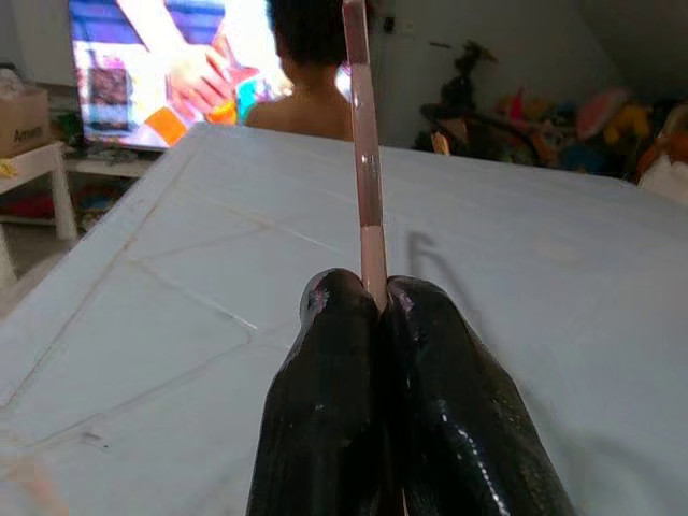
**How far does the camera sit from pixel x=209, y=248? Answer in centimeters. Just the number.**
30.0

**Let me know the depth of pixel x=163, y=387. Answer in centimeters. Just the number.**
17.9

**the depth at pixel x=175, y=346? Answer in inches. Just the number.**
8.0

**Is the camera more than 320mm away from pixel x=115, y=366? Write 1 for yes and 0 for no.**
0

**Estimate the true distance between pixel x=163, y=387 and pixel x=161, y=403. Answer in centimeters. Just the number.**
0.9

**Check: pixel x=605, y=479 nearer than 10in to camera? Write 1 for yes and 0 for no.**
1

